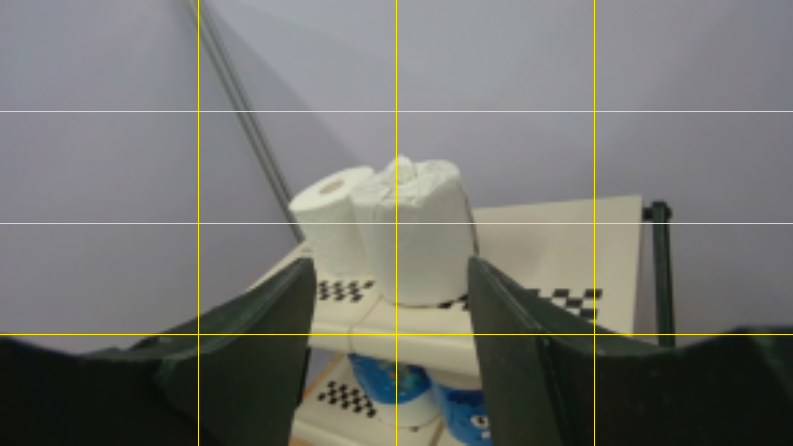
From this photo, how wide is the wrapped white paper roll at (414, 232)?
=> 10.2 cm
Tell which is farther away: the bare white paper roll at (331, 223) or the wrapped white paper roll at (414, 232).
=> the bare white paper roll
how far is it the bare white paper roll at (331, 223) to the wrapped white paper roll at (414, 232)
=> 13.8 cm
